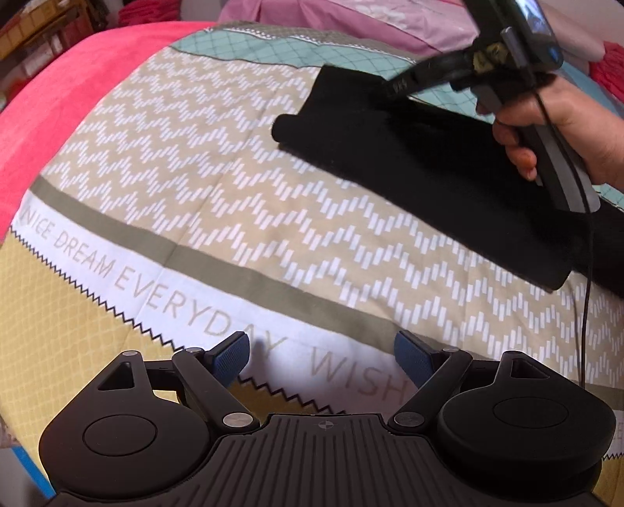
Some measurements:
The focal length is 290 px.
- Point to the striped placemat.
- I can't see the striped placemat here.
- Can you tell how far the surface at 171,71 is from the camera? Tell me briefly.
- Close to 30 cm.
